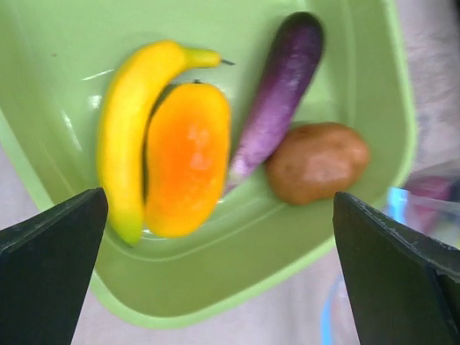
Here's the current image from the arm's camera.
Operator: Can you measure the banana at [127, 129] to the eggplant at [280, 103]?
Robot: ~12.1cm.
